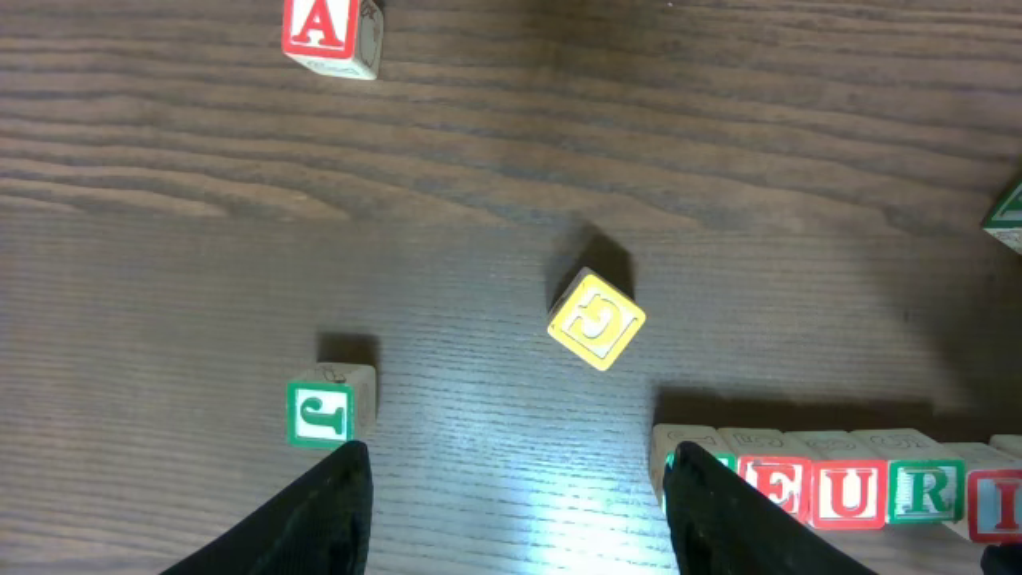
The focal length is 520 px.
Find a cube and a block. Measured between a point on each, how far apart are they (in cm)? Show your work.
Cube: at (331, 34), depth: about 20.3 cm
Block: at (598, 318), depth: about 21.2 cm
Offset in the image plane: about 15.4 cm
Depth offset = 21.2 - 20.3 = 0.9 cm
Total distance = sqrt(offset in the image plane^2 + depth offset^2) = sqrt(15.4^2 + 0.9^2) = 15.4 cm
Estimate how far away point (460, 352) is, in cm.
24.8
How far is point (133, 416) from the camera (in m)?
0.265
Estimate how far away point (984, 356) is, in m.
0.231
